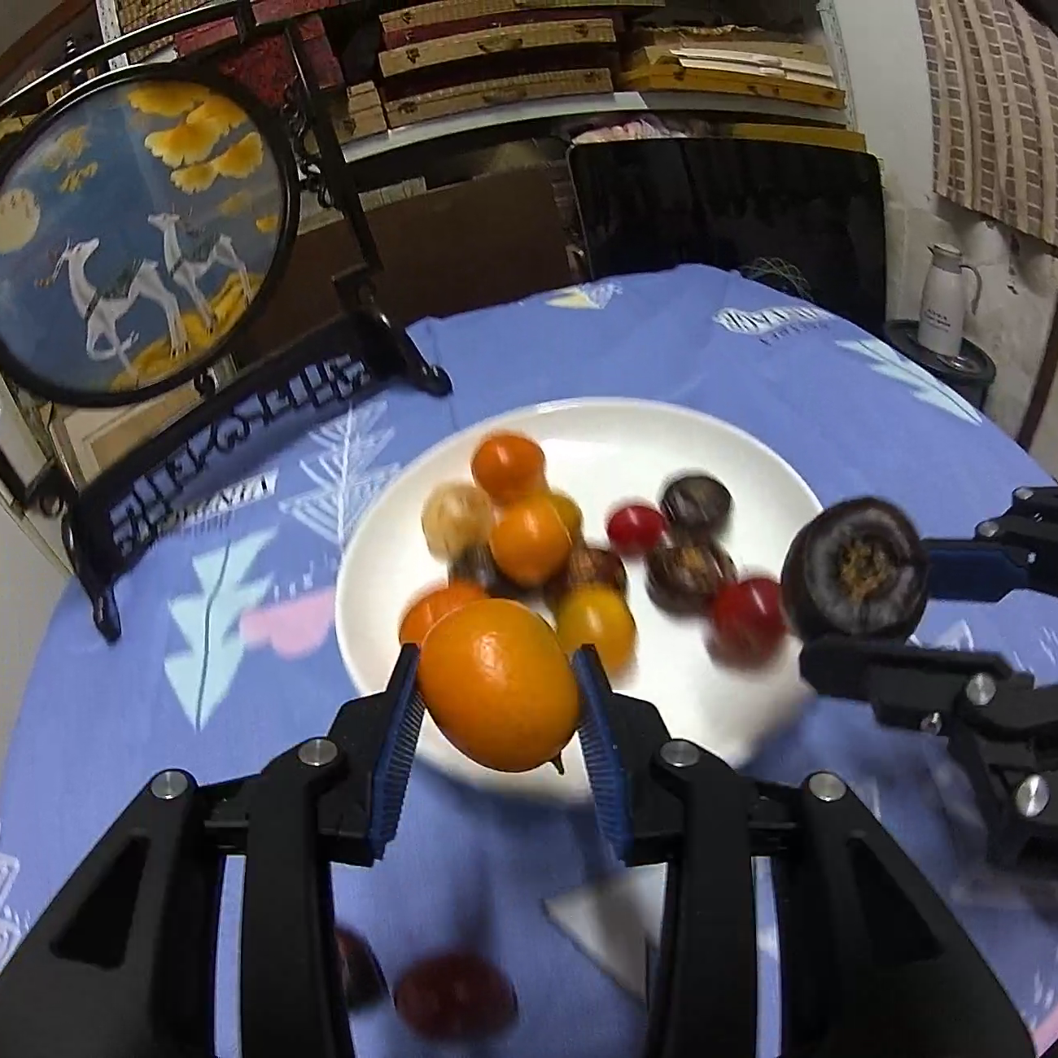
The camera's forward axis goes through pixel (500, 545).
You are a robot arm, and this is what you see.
Q: What is the 3D position of the round deer screen relative to the camera, given as x, y, z in cm with axes x right, y down, z forward?
A: [-29.1, -23.6, 26.1]
